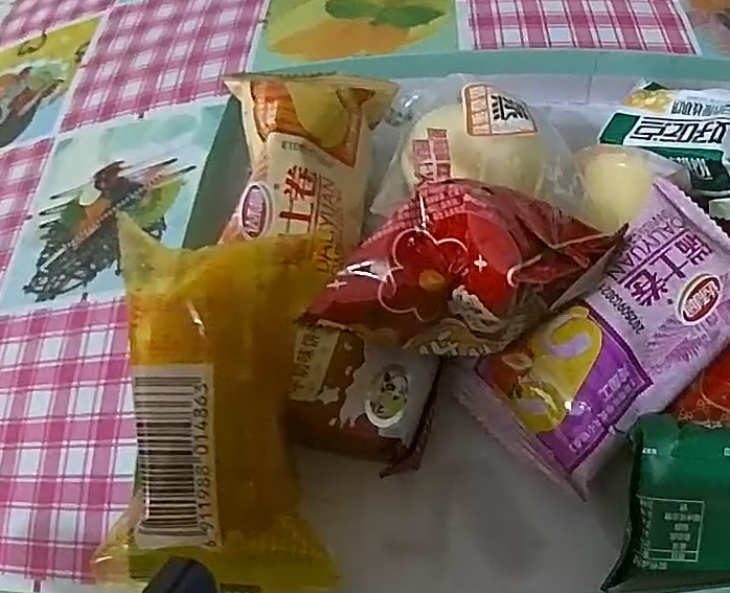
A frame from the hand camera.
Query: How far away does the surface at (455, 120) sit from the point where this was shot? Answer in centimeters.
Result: 22.3
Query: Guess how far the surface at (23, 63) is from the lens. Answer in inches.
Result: 16.0
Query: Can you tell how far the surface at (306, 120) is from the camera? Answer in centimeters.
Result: 21.4
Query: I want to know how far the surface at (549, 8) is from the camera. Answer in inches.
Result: 13.0
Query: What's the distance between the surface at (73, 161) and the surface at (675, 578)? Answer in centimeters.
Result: 35.0
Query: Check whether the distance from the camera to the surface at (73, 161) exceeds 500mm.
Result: Nope
